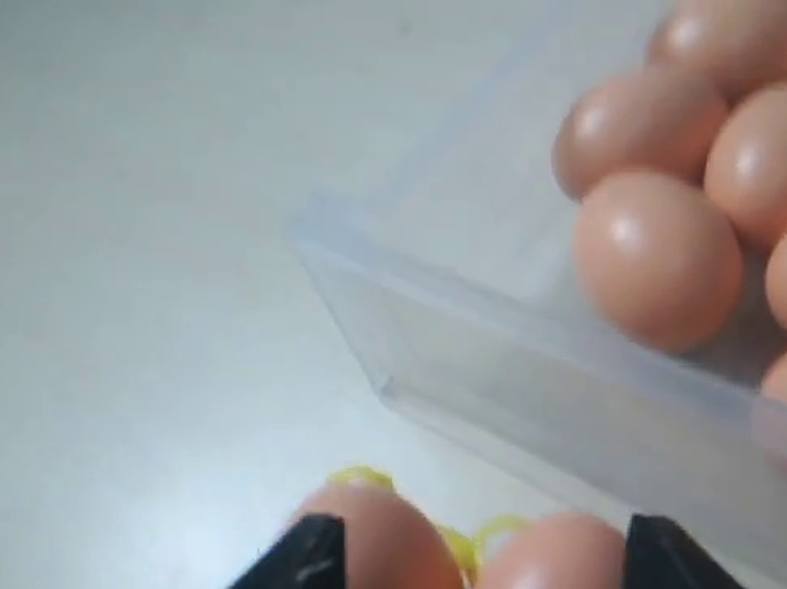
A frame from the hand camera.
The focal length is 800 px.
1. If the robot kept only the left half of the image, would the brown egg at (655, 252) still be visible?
no
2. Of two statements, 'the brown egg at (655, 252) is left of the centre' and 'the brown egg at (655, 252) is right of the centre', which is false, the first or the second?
the first
